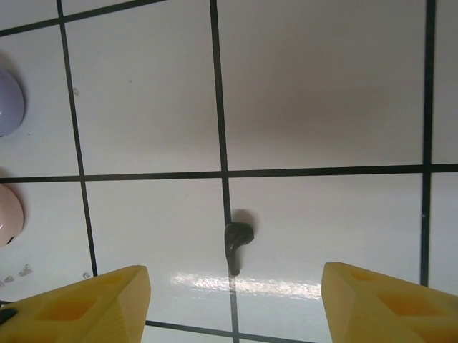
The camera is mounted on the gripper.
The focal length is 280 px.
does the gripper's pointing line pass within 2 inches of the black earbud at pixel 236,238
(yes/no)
yes
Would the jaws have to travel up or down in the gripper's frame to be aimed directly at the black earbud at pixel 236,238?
down
